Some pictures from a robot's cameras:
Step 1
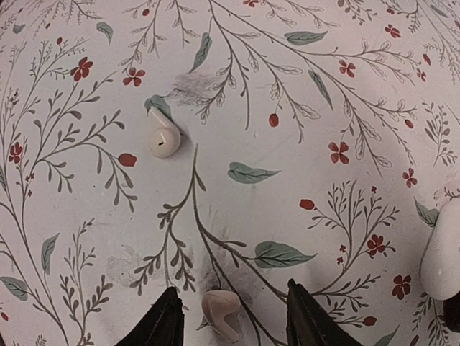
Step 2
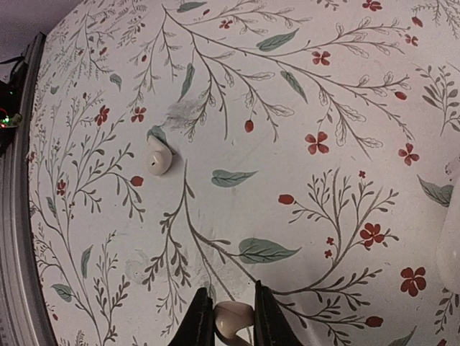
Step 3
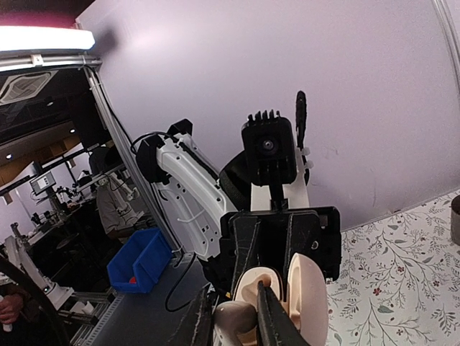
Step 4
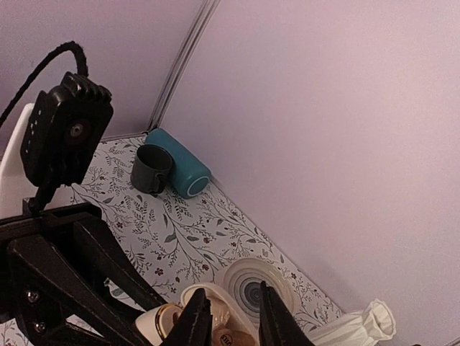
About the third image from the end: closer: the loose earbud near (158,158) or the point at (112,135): the loose earbud near (158,158)
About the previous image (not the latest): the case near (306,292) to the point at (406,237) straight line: 56.6cm
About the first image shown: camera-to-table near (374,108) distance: 13.8cm
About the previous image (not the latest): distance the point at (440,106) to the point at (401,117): 14.0cm
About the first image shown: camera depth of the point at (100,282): 11.3cm
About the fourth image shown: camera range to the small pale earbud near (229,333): 9.1cm
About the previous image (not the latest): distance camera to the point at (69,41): 48.3cm
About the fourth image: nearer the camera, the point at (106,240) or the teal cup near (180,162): the point at (106,240)
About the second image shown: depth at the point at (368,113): 12.5cm
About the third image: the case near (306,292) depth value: 8.7cm
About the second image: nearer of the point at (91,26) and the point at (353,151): the point at (353,151)
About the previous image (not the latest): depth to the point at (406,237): 47.6cm
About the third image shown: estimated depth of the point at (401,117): 54.1cm
